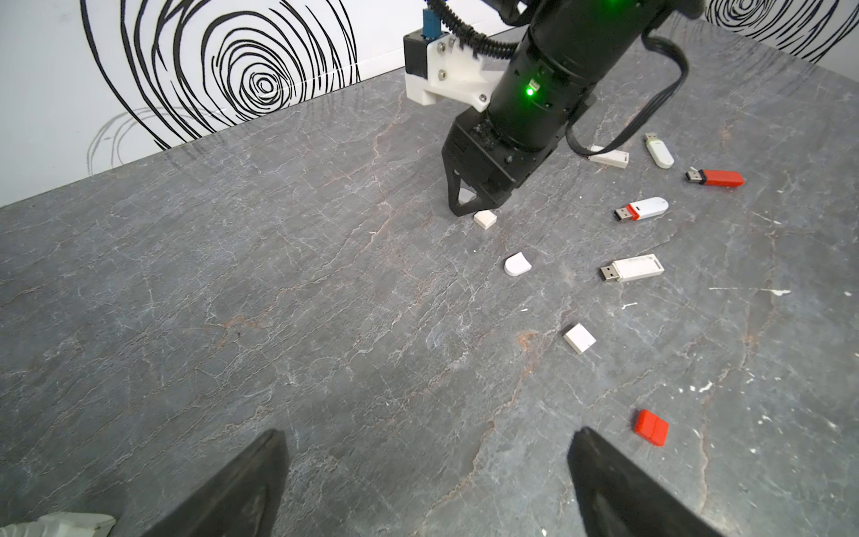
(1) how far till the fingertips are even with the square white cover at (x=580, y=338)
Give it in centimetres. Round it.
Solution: 13 centimetres ahead.
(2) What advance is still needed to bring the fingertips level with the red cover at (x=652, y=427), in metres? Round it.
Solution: About 0.08 metres.
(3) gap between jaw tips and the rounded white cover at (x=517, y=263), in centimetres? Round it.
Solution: 21 centimetres, roughly.
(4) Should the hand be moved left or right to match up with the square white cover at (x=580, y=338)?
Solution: Confirmed: right.
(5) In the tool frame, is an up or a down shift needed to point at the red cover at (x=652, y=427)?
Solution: In the gripper frame, pointing straight at the red cover at (x=652, y=427) requires the gripper to move down.
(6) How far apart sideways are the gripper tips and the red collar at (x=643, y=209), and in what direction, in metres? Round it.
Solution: About 0.22 metres to the right.
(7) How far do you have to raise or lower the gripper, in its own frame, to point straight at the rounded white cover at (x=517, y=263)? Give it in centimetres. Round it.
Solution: It's 3 centimetres down.
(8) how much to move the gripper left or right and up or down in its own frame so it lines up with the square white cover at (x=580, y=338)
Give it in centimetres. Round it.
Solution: Go 12 centimetres to the right and 7 centimetres down.
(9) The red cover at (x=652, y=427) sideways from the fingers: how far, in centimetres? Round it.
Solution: Just about 16 centimetres to the right.
